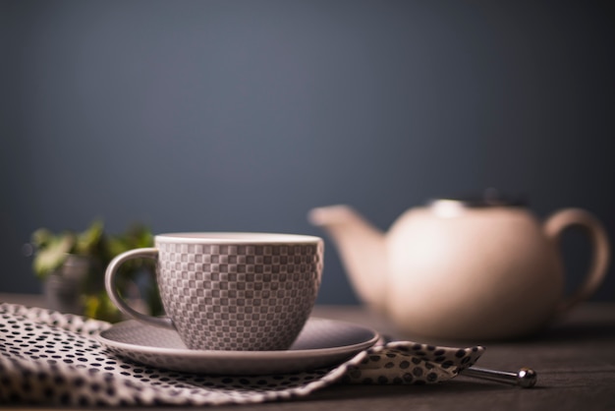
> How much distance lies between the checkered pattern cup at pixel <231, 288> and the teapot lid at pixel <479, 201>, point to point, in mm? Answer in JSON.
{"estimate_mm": 326}
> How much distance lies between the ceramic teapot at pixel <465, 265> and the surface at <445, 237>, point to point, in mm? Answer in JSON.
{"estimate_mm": 29}
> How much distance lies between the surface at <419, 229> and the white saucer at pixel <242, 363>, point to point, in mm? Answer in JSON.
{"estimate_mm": 322}
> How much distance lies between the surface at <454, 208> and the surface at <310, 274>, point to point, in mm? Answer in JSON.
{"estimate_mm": 266}
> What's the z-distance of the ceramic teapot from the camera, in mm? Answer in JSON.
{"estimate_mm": 778}
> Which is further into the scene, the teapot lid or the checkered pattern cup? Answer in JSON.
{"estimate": "teapot lid"}
